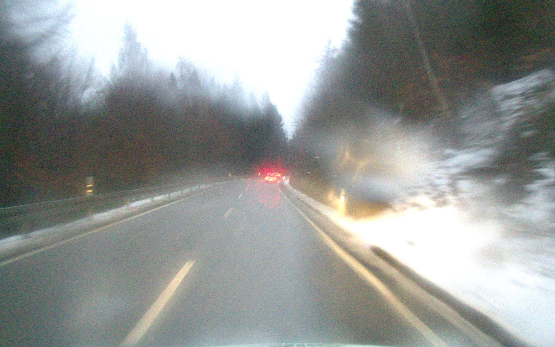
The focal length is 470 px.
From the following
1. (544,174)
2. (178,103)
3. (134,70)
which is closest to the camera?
(544,174)

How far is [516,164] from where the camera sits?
33.6ft

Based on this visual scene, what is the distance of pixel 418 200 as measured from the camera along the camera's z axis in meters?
13.0

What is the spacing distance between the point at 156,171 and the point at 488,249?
35.7 metres

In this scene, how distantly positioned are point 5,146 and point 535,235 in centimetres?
2292

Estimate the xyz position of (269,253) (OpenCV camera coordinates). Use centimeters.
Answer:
(-24, 152, 903)

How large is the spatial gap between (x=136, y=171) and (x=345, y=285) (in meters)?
30.1

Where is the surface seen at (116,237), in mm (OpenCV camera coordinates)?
(-3896, 1494, 10949)

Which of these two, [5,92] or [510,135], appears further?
[5,92]

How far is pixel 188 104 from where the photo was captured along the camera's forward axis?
55.3 meters

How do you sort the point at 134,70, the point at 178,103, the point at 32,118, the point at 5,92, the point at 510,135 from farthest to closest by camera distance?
1. the point at 134,70
2. the point at 178,103
3. the point at 32,118
4. the point at 5,92
5. the point at 510,135

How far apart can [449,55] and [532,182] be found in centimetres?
728

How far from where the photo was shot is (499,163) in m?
10.6

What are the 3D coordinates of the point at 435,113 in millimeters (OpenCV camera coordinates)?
(6502, -2302, 19774)

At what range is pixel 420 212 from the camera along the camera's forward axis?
12.6m

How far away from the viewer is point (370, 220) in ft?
44.1

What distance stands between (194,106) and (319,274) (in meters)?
50.7

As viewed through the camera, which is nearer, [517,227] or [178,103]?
[517,227]

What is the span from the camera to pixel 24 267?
7421 millimetres

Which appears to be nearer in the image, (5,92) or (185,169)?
(5,92)

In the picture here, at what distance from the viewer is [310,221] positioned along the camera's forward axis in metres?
15.3

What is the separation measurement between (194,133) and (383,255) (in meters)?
48.6

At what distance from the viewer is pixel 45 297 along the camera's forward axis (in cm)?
572
